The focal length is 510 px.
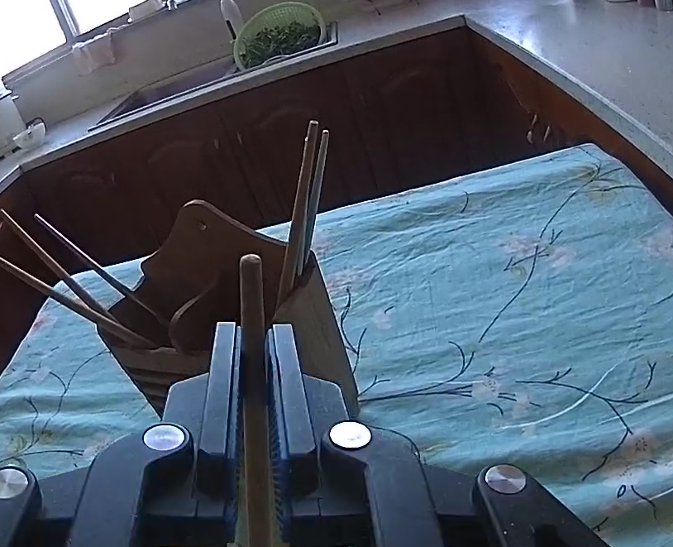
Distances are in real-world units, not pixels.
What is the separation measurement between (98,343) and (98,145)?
1.009 meters

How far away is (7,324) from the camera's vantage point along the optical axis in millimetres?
1233

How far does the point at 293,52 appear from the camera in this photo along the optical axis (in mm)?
1379

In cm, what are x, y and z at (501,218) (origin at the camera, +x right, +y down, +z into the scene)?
(17.6, -5.4, 51.9)

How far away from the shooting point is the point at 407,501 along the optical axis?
0.068 m

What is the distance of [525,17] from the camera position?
3.126 ft

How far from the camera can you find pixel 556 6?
0.966 m

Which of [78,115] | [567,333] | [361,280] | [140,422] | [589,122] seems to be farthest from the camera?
[78,115]

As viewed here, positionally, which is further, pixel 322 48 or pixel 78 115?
pixel 78 115

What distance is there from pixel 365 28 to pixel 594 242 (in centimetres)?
109.9

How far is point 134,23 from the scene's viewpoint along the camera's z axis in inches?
63.70

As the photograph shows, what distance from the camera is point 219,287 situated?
1.082ft

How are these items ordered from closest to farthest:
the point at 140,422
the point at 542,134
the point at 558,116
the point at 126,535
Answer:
the point at 126,535 < the point at 140,422 < the point at 558,116 < the point at 542,134

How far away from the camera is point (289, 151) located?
1369mm

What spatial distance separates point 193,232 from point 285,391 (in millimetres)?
252

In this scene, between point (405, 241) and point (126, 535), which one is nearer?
point (126, 535)

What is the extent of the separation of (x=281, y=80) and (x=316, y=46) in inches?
5.40

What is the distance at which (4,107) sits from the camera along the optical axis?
60.91 inches

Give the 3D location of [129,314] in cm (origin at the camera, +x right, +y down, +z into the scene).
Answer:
(-14.4, 3.1, 33.8)

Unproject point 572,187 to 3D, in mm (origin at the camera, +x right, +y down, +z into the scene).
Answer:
(263, -85, 514)

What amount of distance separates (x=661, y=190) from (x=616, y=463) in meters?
0.330

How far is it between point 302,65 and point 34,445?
109.3cm

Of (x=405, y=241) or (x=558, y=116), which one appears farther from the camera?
(x=558, y=116)
